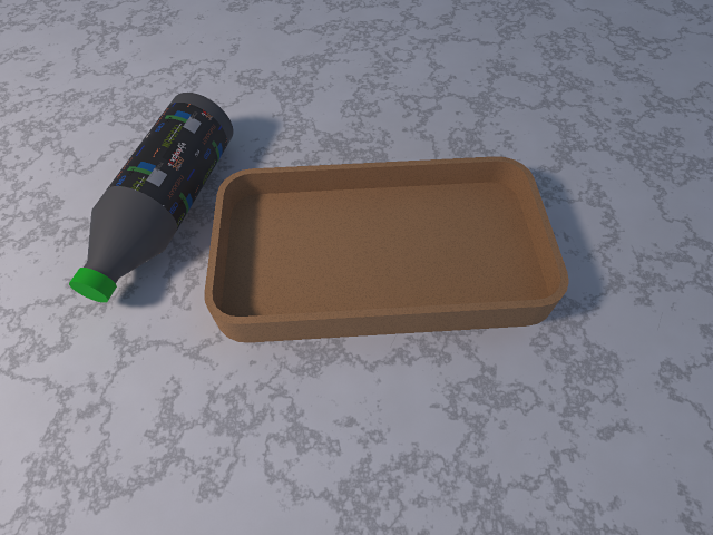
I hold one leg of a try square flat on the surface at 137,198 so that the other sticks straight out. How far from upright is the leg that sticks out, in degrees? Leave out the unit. 24
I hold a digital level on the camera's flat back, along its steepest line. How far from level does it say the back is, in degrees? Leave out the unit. 32
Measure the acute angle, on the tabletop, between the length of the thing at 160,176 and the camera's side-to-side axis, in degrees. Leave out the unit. 75
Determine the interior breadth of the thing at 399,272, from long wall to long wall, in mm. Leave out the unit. 144
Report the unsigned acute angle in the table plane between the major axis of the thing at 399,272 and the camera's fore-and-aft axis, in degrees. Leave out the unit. 87
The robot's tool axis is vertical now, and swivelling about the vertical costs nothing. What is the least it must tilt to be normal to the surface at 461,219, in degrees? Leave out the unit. 0
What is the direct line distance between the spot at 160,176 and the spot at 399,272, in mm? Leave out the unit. 214
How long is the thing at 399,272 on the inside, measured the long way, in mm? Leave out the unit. 268
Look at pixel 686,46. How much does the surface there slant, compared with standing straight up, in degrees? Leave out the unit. 90
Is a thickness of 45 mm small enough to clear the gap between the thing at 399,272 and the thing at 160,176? nope
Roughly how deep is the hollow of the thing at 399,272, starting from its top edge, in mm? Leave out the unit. 28
